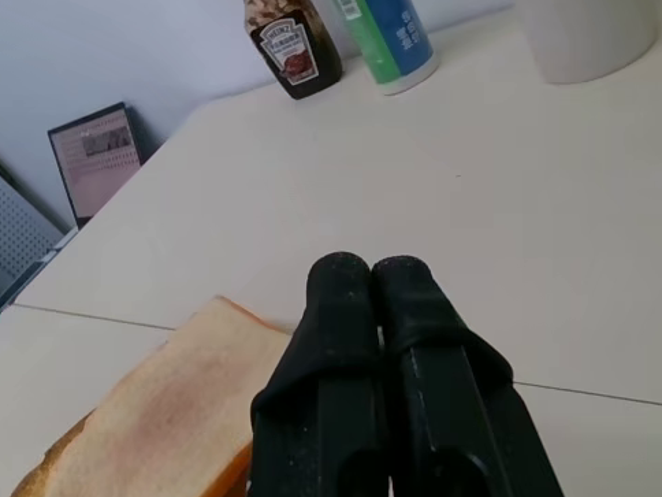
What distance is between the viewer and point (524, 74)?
0.412m

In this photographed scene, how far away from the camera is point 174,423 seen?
0.257m

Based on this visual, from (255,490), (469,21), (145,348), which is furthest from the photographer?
(469,21)

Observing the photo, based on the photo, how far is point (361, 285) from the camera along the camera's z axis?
88mm

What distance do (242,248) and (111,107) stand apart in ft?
2.162

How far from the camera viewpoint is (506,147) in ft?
1.175

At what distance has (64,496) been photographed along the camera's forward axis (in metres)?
0.252

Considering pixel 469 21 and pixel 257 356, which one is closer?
pixel 257 356

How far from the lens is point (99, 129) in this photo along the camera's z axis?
997 millimetres

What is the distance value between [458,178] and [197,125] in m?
0.502

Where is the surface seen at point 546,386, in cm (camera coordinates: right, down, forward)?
(8.8, 5.6, 22.4)

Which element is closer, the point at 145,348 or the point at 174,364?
the point at 174,364

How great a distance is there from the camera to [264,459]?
0.063m

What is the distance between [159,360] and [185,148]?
18.47 inches

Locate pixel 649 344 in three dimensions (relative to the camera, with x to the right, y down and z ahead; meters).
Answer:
(0.125, 0.038, 0.216)

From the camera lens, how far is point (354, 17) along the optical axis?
0.455 metres

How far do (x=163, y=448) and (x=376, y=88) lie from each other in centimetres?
39.9

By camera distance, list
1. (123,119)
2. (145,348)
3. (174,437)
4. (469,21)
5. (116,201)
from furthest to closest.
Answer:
(123,119)
(116,201)
(469,21)
(145,348)
(174,437)

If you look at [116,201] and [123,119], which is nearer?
[116,201]

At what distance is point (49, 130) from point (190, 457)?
110.2 centimetres

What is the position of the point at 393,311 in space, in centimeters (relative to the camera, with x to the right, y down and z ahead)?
(0.9, 0.9, 7.9)

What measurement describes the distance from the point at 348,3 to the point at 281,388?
444 millimetres

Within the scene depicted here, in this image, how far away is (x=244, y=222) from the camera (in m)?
0.467
